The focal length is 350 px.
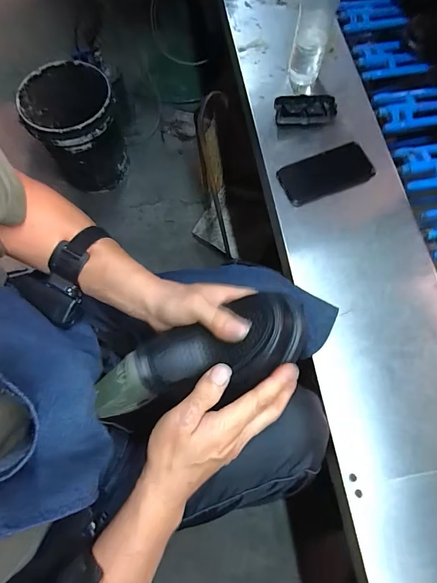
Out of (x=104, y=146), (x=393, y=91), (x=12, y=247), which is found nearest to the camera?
(x=12, y=247)

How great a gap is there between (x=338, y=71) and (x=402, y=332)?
53.8cm

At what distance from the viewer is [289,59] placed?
67.7 cm

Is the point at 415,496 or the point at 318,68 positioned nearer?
the point at 415,496

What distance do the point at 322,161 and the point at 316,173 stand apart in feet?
0.09

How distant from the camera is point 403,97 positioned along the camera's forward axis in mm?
742

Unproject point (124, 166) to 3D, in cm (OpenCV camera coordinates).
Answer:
(-38.3, -51.3, 141.4)

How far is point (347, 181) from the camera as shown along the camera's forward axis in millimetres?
620

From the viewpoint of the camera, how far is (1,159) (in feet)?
1.16

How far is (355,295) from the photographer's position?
56.3cm

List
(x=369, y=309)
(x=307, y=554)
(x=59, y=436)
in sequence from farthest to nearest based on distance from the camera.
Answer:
(x=307, y=554) > (x=369, y=309) > (x=59, y=436)

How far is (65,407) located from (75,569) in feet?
0.42

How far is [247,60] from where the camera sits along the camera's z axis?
2.385ft

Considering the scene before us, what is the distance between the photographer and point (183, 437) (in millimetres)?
285

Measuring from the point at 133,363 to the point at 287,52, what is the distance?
0.70 metres

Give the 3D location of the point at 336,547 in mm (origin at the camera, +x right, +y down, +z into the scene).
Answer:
(408, 885, 1194)

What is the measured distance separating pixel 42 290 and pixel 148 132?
145.0 centimetres

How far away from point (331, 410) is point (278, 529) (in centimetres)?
83.4

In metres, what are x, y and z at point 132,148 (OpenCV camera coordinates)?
(-0.406, -0.675, 1.625)

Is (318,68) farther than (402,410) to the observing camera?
Yes

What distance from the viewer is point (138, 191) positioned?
1604 mm

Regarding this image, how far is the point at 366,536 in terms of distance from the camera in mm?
452

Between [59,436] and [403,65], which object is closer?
[59,436]
